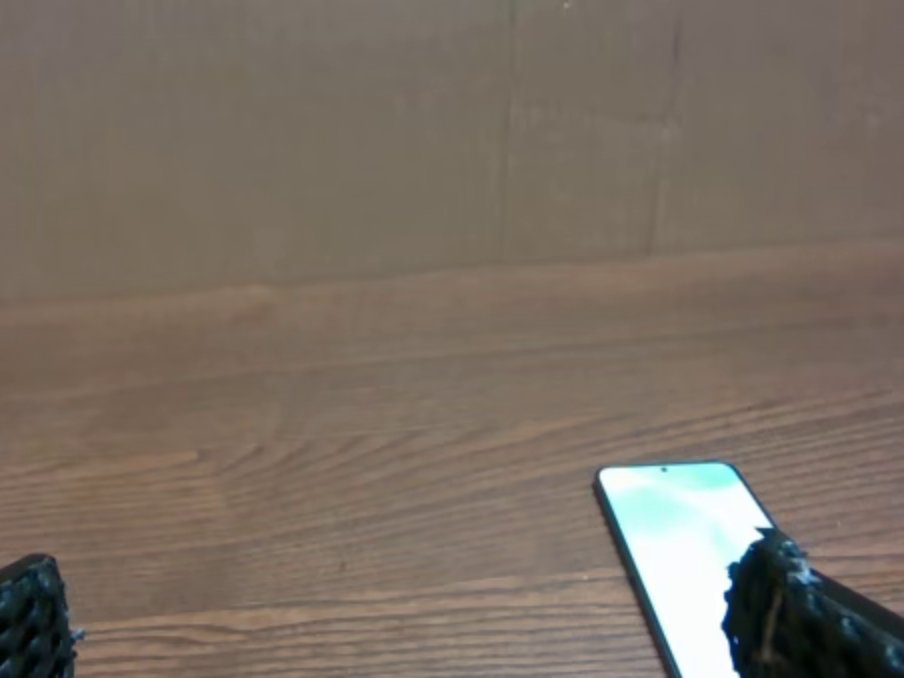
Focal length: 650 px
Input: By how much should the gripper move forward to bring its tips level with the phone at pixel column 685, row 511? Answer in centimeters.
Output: Around 18.6 cm to go.
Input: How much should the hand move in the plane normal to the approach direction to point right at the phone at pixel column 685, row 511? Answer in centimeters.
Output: Move 15.1 cm right and 13.6 cm down.
